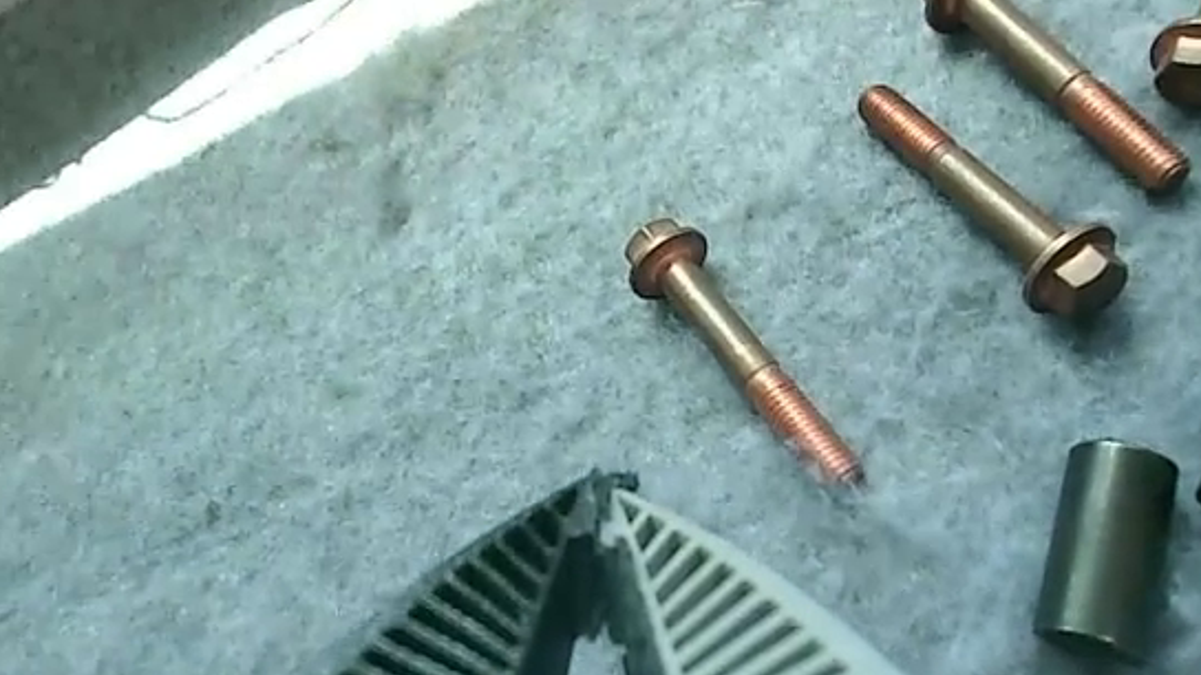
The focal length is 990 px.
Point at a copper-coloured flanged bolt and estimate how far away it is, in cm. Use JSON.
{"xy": [667, 250], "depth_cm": 22.6}
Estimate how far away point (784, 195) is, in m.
0.238
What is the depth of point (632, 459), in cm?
22.3
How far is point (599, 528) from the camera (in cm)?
11.7
